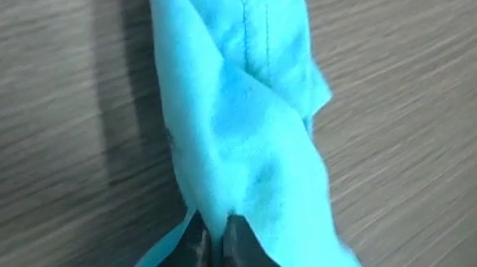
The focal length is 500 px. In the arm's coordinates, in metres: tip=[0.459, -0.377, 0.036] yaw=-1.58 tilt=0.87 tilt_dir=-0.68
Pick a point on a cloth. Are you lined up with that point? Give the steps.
Cloth: pixel (245, 90)
Where the gripper would land, going straight down: (192, 206)
Offset right in the picture ≈ 0.006 m
Offset up in the picture ≈ 0.039 m
Picture right, in the arm's axes = (cos(yaw), sin(yaw)) = (cos(-1.58), sin(-1.58)) = (-0.009, -1.000)
Picture up, in the arm's axes = (-sin(yaw), cos(yaw)) = (1.000, -0.009)
Move = offset right × picture right + offset up × picture up = 0.006 × (-0.009, -1.000) + 0.039 × (1.000, -0.009) = (0.039, -0.006) m
Target = tip + move = (0.459, -0.377) + (0.039, -0.006) = (0.498, -0.383) m
Distance to move = √(0.039² + (-0.006)²) = 0.039 m
Lined up (within 0.02 m)? 0.039 ≥ 0.02, so no
